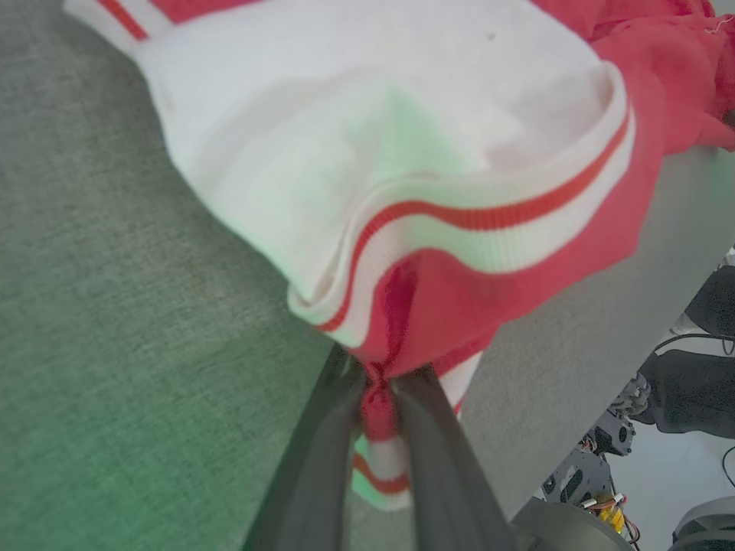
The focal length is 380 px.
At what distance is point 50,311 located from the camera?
0.296 feet

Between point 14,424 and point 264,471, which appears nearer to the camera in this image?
point 14,424

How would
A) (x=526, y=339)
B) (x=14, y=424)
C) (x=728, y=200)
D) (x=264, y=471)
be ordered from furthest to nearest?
(x=728, y=200) > (x=526, y=339) > (x=264, y=471) > (x=14, y=424)

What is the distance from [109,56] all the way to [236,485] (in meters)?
0.122

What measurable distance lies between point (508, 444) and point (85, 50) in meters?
0.204

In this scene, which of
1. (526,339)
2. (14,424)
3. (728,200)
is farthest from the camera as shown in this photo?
(728,200)

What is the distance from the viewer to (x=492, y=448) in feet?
0.532

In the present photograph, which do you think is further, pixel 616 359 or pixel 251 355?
pixel 616 359

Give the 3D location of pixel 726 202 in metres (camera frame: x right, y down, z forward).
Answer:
(0.305, -0.062, 0.294)

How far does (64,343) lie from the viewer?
91mm

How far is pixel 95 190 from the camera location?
0.095 meters

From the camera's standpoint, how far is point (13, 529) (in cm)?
8.7

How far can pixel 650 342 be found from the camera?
22.8 centimetres

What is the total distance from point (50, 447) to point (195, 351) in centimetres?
3.8

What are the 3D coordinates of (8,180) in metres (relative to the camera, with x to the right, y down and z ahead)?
(-0.084, -0.022, 0.087)

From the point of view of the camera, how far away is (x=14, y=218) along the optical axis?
0.088 meters

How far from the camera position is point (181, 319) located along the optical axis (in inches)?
4.03

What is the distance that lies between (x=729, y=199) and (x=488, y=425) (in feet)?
1.055

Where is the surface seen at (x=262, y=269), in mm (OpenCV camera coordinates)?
(-30, -2, 112)

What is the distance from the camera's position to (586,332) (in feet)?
0.634

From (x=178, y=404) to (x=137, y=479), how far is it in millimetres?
20

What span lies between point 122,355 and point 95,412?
0.015 meters

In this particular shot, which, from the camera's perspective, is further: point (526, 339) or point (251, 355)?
point (526, 339)
